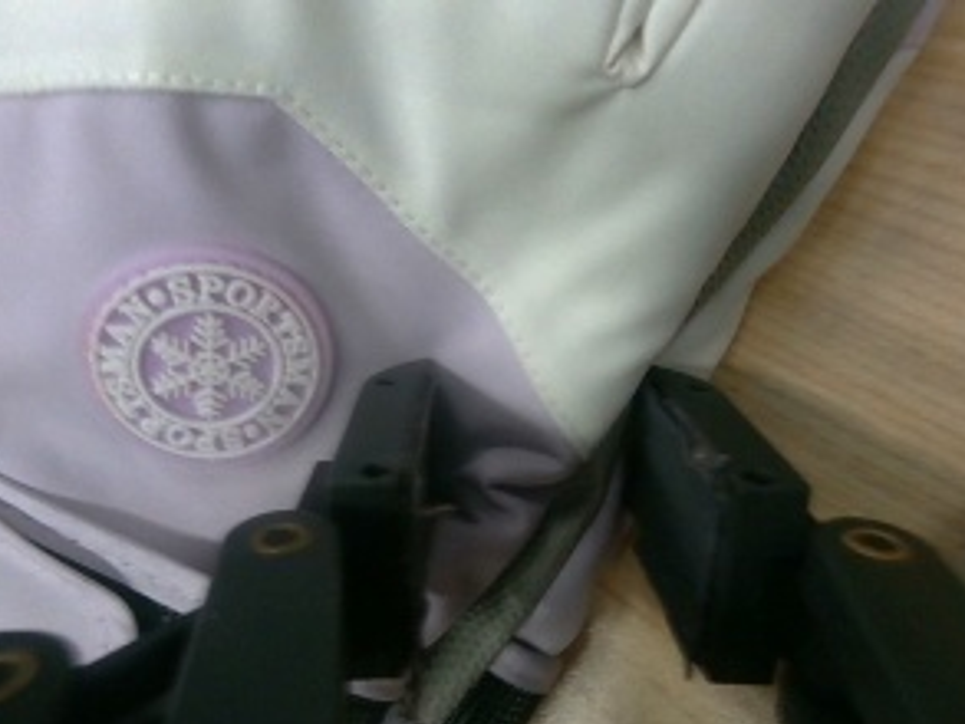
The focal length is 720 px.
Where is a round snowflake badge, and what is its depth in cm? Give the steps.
Location: (209, 363)
Endpoints: (87, 360), (327, 360)
Apparent size = 327 − 87 = 240 px
Real size ≈ 3.6 cm
Distance from the camera = focal length × real size / apparent size = 720 × 3.6 / 240 = 10.8 cm
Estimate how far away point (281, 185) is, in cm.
9.5
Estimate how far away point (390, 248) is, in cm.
9.7
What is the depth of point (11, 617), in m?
0.112
